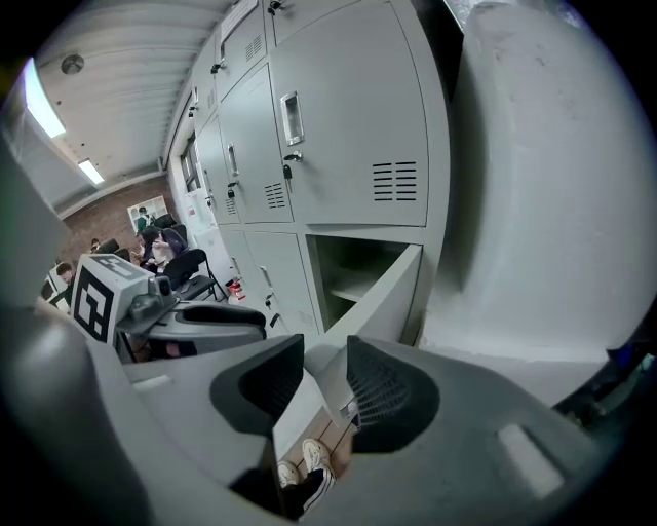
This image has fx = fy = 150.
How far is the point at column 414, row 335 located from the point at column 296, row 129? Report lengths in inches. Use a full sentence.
The 3D distance between the point at column 414, row 335 and the point at column 296, row 129 comes to 20.4 inches.

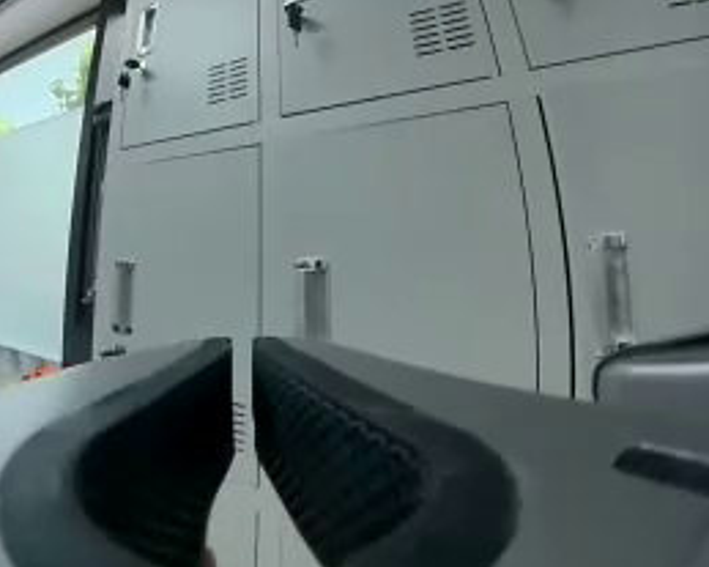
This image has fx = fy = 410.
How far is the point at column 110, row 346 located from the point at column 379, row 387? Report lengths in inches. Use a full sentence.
The 3D distance between the point at column 110, row 346 and the point at column 379, row 387 comes to 23.2 inches.

